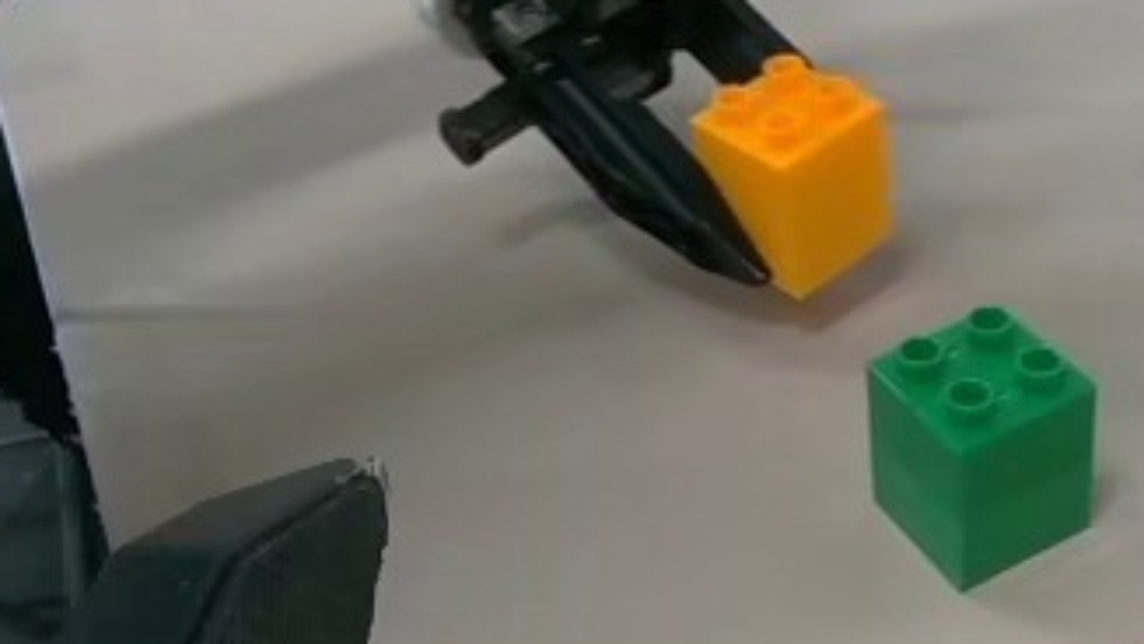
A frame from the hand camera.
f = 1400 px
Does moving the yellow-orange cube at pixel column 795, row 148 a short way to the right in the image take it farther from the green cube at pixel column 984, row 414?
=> no
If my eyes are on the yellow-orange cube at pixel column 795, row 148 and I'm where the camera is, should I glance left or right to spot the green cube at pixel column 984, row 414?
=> right
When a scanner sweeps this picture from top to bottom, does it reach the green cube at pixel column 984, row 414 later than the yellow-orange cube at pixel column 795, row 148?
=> yes
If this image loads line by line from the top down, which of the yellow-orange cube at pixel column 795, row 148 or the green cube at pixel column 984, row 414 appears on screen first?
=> the yellow-orange cube
